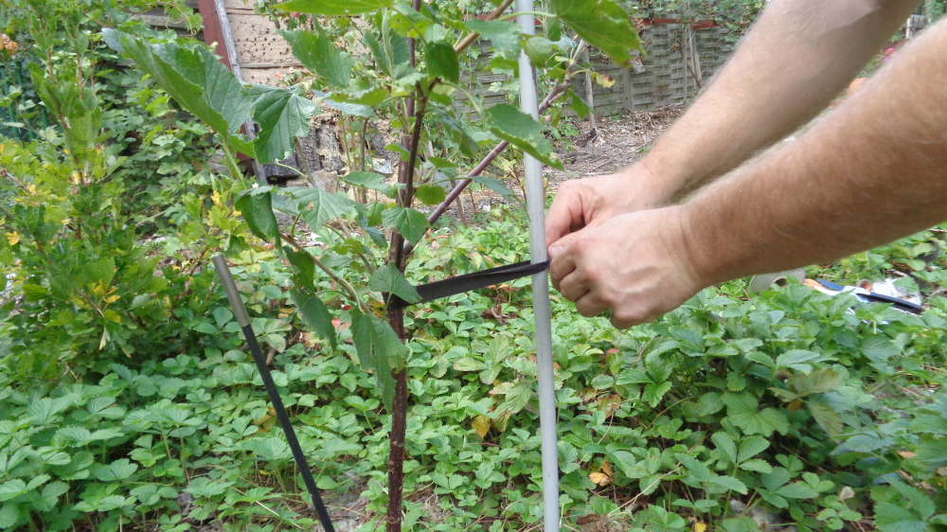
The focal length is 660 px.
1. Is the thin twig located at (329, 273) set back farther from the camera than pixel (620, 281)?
no
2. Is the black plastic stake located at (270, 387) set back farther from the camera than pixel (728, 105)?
no
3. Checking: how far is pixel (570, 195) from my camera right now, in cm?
Around 71.5 cm.
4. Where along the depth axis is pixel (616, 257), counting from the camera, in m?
Maybe 0.571 m.
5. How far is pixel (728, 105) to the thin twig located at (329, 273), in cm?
I'd say 48.1 cm.
